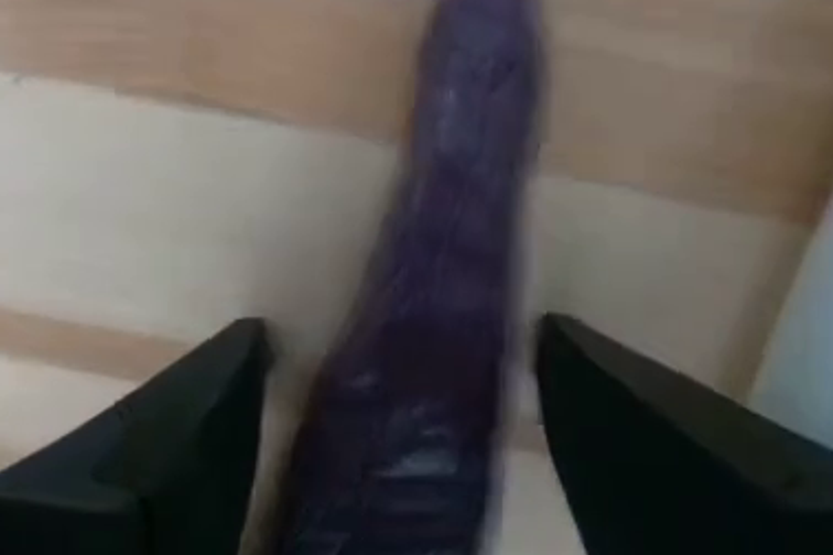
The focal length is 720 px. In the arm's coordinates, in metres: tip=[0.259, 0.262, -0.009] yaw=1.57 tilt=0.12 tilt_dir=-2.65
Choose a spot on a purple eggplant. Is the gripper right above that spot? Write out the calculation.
Purple eggplant: at (426, 311)
Spot straight below the gripper: (400, 347)
Error right in the picture ~ 0.003 m
Error up in the picture ~ 0.011 m
Picture right, in the arm's axes = (cos(yaw), sin(yaw)) = (cos(1.57), sin(1.57)) = (0.001, 1.000)
Picture up, in the arm's axes = (-sin(yaw), cos(yaw)) = (-1.000, 0.001)
Move = error right * picture right + error up * picture up = 0.003 * (0.001, 1.000) + 0.011 * (-1.000, 0.001) = (-0.011, 0.003) m
Goal = tip + move = (0.259, 0.262) + (-0.011, 0.003) = (0.248, 0.265) m
Distance to move = sqrt((-0.011)**2 + 0.003**2) = 0.011 m
Lined up (within 0.02 m)? 0.011 < 0.02, so yes
